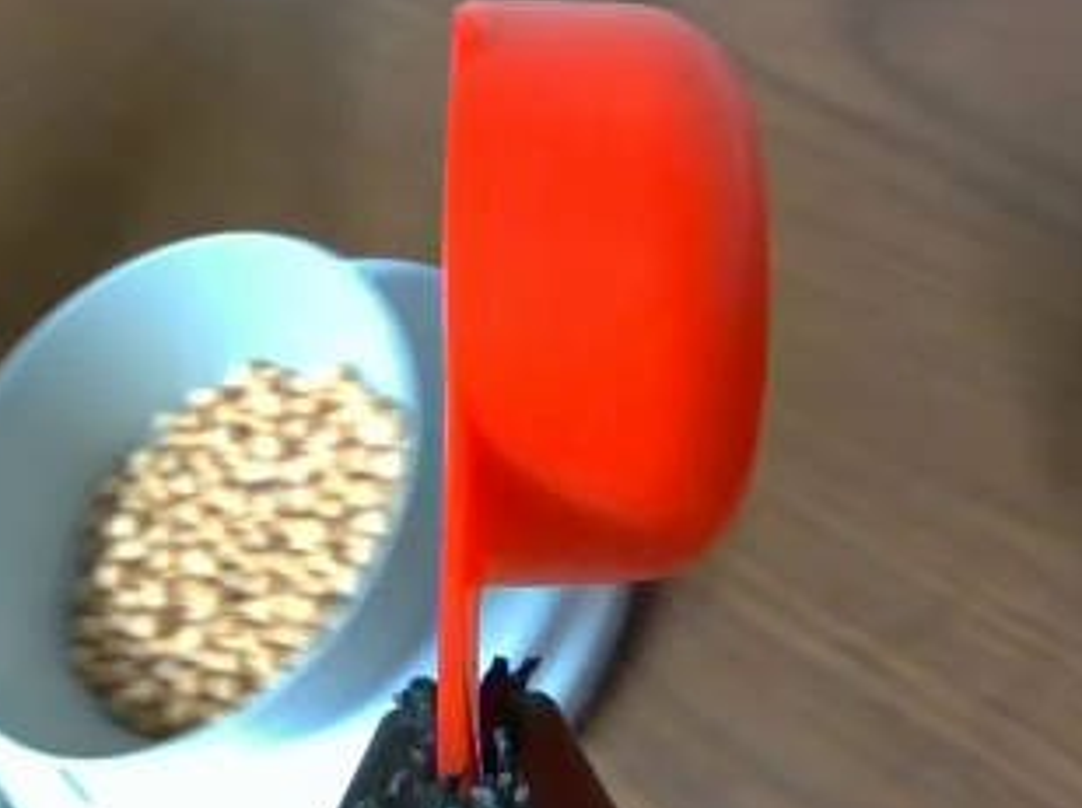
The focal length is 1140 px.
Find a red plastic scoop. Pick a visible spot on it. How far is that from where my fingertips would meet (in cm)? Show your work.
Where the fingertips would meet: at (435, 806), depth ≈ 9.5 cm
Red plastic scoop: at (607, 197), depth ≈ 9.9 cm
Ahead = object depth - fingertip depth = 9.9 - 9.5 = 0.4 cm
Right of the fingertips ≈ 1.5 cm
Down from the fingertips ≈ -5.1 cm
Distance = √(ahead² + right² + down²) = √(0.4² + 1.5² + (-5.1)²) = 5.3 cm
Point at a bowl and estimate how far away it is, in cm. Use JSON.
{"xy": [218, 302], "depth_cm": 27.2}
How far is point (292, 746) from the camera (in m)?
0.258
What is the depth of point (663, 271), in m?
0.097
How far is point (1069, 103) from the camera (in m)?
0.287
